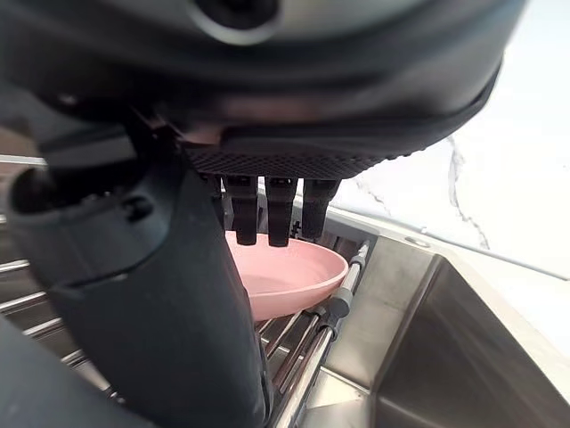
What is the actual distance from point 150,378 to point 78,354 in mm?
204

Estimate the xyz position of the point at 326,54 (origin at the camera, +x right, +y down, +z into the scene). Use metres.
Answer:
(0.006, -0.026, 0.041)

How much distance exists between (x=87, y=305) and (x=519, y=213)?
0.52 meters

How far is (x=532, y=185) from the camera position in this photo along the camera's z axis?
38.7 centimetres

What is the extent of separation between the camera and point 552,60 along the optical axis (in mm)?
345

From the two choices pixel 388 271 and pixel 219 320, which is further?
pixel 388 271

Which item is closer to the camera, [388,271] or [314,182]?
[314,182]

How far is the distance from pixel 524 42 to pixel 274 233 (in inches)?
17.70

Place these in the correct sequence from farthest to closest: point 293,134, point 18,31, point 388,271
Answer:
point 388,271 → point 293,134 → point 18,31

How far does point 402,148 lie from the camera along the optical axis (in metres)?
0.06

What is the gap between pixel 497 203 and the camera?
16.15 inches

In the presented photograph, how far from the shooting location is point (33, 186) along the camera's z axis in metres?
0.05

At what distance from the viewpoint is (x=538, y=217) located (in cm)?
39.2

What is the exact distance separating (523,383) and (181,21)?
0.692ft

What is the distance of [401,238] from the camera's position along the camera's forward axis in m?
0.33

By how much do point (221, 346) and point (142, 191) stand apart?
40 mm

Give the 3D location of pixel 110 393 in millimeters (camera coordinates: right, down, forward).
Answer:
(-104, 101, 160)

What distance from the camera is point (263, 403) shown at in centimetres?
8.5

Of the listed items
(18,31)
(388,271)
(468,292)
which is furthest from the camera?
(388,271)

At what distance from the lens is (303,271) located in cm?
28.4

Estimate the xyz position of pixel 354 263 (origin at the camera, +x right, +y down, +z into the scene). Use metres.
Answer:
(0.069, 0.039, 0.266)

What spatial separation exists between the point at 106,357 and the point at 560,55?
0.55m

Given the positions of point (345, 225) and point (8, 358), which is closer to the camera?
point (8, 358)
